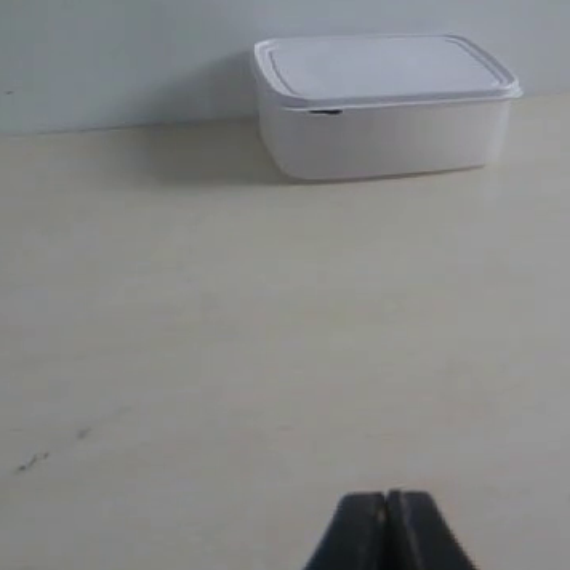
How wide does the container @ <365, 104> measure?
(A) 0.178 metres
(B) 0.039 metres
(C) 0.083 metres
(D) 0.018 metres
A
